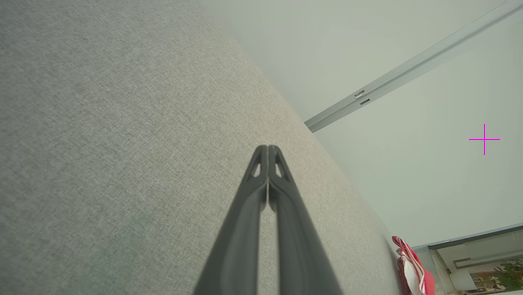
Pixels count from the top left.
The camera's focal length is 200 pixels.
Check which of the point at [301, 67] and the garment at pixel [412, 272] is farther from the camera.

The point at [301, 67].

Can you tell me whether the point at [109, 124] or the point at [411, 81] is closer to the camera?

The point at [109, 124].

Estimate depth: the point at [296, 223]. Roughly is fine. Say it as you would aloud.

Six centimetres.

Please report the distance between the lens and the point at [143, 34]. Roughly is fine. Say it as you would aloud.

Twenty-two centimetres.

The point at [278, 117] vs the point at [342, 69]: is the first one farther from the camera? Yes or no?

No.

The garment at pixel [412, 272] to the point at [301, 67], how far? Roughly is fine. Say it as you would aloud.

Sixty-six centimetres.

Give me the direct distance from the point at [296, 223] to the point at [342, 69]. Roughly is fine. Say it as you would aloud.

Seventy-two centimetres.

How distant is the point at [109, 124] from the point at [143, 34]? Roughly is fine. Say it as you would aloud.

Twelve centimetres.

